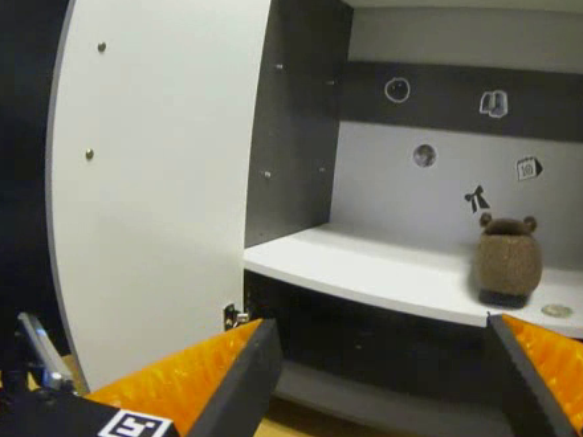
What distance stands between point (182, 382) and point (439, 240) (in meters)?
0.617

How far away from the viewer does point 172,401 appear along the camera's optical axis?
103 mm

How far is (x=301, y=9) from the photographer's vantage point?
1.775ft

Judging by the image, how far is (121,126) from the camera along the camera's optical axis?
0.349 m

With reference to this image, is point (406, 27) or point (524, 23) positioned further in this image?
point (406, 27)

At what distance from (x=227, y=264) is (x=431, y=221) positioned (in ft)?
1.142

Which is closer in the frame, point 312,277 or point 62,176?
point 62,176

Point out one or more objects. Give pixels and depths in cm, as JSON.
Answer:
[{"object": "cabinet", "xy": [163, 88], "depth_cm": 37.7}]

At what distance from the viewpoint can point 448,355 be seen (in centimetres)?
58.8

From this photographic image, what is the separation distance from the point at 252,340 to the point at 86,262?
266 millimetres

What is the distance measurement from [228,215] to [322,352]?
28.2cm

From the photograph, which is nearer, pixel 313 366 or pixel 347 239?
pixel 313 366

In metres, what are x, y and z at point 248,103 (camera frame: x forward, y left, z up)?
(0.490, 0.055, 0.154)

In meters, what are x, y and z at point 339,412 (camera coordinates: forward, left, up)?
(0.468, -0.044, -0.274)

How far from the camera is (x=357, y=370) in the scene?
0.564 metres

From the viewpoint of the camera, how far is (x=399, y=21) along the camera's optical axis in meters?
0.636

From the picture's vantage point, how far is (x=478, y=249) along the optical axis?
42.8 centimetres

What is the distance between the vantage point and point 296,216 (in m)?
0.666
